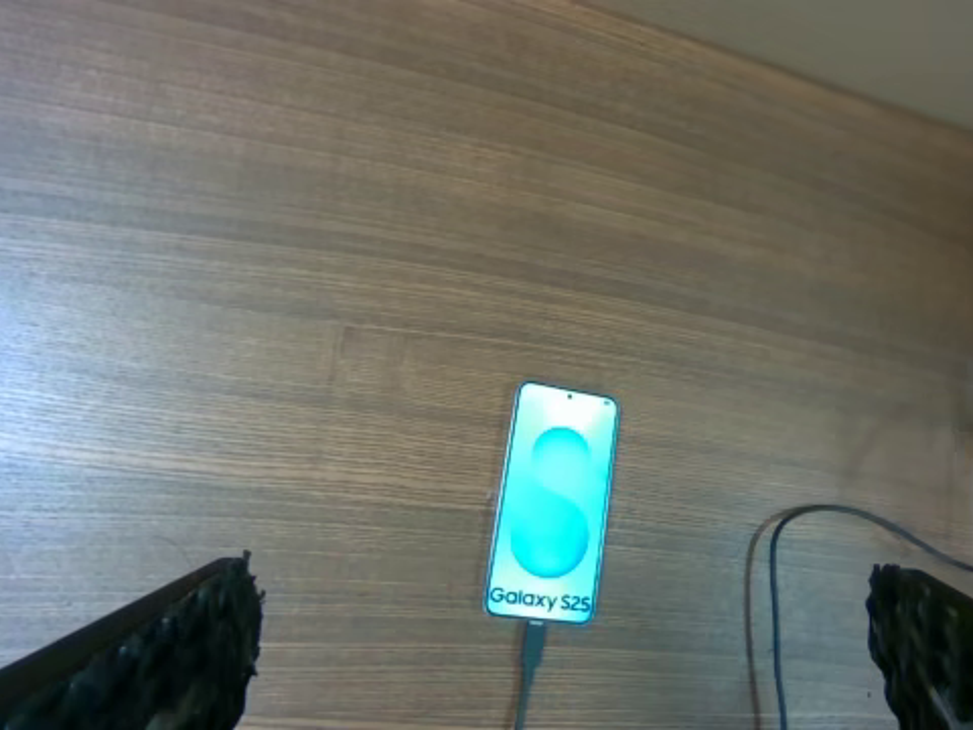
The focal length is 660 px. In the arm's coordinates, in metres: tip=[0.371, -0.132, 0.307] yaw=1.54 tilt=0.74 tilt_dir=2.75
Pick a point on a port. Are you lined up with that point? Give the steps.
Port: pixel (540, 623)
Spot straight below the gripper: (406, 537)
Error right in the picture ≈ 0.084 m
Error up in the picture ≈ -0.052 m
Picture right, in the arm's axes = (cos(yaw), sin(yaw)) = (cos(1.54), sin(1.54)) = (0.031, 1.000)
Picture up, in the arm's axes = (-sin(yaw), cos(yaw)) = (-1.000, 0.031)
Move = error right × picture right + error up × picture up = 0.084 × (0.031, 1.000) + (-0.052) × (-1.000, 0.031) = (0.055, 0.082) m
Target = tip + move = (0.371, -0.132) + (0.055, 0.082) = (0.426, -0.050) m
Distance to move = √(0.055² + 0.082²) = 0.099 m
Lined up (within 0.02 m)? 0.099 ≥ 0.02, so no
